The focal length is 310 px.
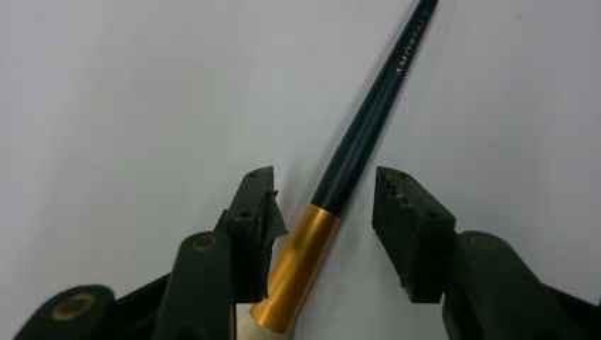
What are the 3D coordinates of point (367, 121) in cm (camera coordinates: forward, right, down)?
(12.3, 2.7, -2.0)

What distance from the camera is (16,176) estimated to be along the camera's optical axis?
0.135m

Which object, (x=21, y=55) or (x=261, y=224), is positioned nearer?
(x=261, y=224)

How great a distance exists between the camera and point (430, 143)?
0.416 feet

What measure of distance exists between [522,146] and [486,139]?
0.047 feet

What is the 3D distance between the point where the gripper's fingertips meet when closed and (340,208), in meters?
0.012

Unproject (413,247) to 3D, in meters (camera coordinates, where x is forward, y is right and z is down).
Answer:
(0.072, 0.026, 0.018)

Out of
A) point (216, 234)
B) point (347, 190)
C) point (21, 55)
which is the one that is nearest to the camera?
point (216, 234)

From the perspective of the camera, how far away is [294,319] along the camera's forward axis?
11.6 cm

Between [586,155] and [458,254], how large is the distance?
102 mm

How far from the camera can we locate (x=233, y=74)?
0.444 feet

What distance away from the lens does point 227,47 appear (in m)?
0.137

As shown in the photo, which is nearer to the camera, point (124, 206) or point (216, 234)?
point (216, 234)

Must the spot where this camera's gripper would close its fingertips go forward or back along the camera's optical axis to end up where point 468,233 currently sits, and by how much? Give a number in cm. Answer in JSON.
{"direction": "back", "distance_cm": 4.3}

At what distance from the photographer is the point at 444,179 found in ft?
0.409

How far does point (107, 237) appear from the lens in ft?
0.423

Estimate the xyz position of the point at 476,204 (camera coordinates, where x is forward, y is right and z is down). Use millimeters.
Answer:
(123, 71, 14)

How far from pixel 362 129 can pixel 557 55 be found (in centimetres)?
9.0

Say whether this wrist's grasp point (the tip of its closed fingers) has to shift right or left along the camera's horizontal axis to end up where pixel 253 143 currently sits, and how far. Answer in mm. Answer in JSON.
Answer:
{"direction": "left", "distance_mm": 30}

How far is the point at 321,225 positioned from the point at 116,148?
95 mm

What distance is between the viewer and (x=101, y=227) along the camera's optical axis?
0.130m

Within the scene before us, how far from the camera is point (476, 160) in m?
0.125

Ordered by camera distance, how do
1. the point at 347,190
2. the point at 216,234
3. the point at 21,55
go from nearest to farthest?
the point at 216,234, the point at 347,190, the point at 21,55

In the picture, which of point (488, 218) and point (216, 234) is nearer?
point (216, 234)

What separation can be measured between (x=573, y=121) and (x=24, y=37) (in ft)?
0.804

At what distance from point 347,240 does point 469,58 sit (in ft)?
0.304

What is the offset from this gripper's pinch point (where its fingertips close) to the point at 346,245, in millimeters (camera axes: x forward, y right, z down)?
(10, 9, 23)
